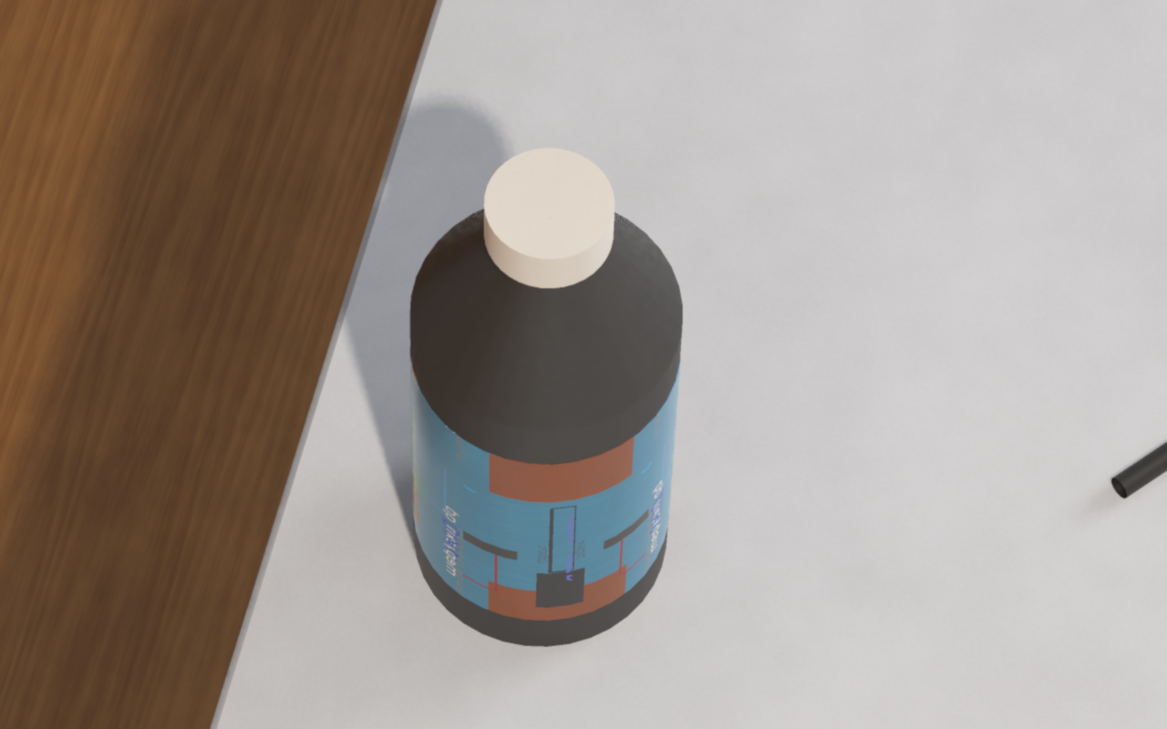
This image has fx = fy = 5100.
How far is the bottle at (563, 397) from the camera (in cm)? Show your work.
Actual span: about 6.4 cm
Edges: (410, 397), (676, 397)
Span in pixels = 676 - 410 = 266 px
Distance = focal length * actual span / span in pixels = 5100 * 6.4 / 266 = 122.7 cm
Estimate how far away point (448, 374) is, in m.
1.201
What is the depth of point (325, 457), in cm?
132.2
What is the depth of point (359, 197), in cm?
207.6
